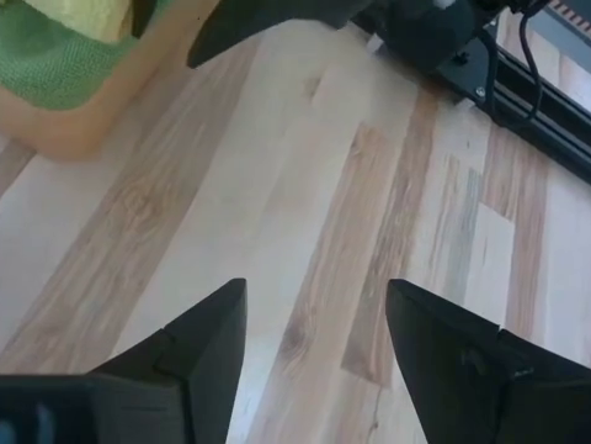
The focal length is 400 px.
How close are the fingertips to the green towel near x=49, y=63, distance-wise?

Approximately 15.1 cm

